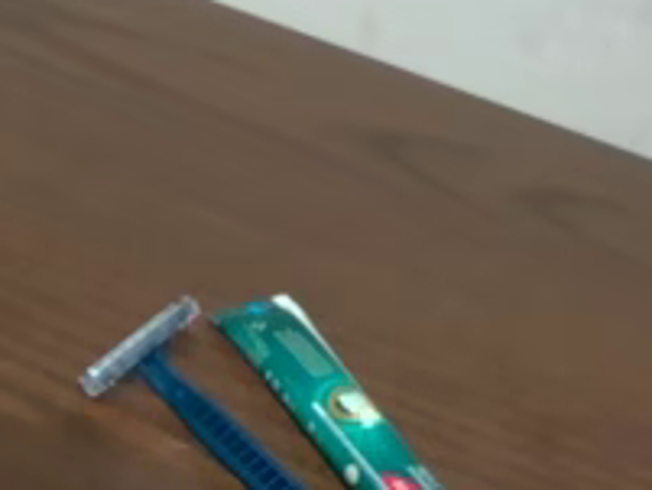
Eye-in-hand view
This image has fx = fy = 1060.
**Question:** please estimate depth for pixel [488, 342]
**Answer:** Around 424 millimeters.

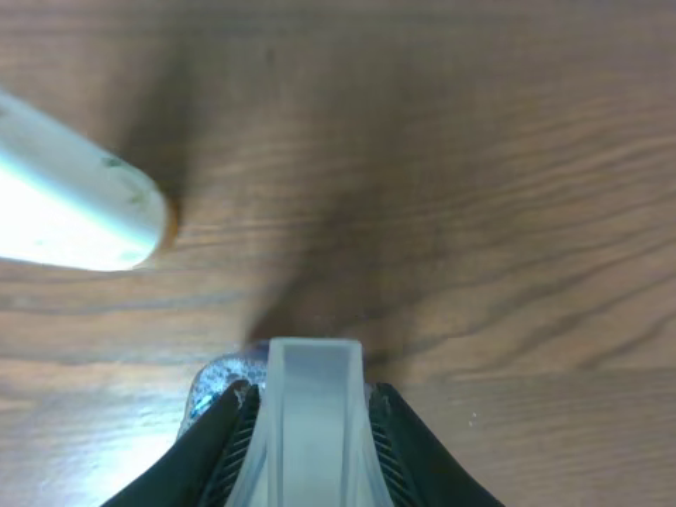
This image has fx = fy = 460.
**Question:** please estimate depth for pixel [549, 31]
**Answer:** Around 255 millimeters.

